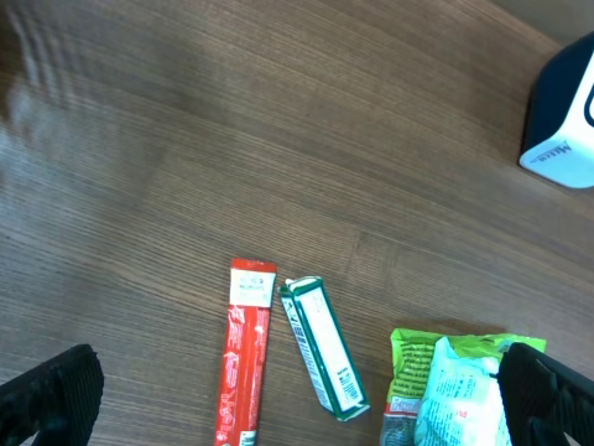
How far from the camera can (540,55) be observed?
0.419 meters

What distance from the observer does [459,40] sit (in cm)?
39.0

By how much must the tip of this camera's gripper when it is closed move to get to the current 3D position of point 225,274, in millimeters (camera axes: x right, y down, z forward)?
(-52, 3, 198)

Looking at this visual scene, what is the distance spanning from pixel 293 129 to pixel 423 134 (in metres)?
0.122

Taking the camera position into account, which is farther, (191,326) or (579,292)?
(579,292)

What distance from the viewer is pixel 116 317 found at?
0.883 ft

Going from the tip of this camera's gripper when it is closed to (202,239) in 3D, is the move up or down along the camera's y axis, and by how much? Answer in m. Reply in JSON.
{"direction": "up", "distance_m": 0.022}

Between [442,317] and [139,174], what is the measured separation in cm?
26.7

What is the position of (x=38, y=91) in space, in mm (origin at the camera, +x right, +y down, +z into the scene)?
(-178, -91, 277)

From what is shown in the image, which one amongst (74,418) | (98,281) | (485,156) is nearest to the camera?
(74,418)

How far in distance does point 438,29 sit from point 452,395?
32.9 centimetres

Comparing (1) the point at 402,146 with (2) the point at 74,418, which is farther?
(1) the point at 402,146

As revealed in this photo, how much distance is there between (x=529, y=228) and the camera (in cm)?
37.8

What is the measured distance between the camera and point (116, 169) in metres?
0.284

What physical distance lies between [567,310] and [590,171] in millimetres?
132

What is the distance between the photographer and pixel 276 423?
287 millimetres

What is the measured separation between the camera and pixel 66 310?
0.262 metres

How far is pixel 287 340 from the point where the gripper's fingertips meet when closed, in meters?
0.210

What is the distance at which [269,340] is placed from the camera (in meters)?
0.295

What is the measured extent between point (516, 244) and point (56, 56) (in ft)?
1.345

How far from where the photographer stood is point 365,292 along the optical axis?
0.322 metres

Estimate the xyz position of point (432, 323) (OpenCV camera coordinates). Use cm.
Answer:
(11.4, 8.5, 33.4)

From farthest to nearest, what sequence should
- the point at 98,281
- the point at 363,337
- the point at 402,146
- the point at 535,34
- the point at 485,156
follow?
the point at 535,34
the point at 485,156
the point at 402,146
the point at 363,337
the point at 98,281

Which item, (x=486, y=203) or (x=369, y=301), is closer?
(x=369, y=301)

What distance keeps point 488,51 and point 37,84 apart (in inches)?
15.68

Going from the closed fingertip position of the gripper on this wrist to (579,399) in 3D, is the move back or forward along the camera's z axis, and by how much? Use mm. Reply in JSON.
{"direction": "back", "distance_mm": 27}

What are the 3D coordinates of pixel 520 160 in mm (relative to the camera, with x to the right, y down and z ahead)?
(215, -60, 382)
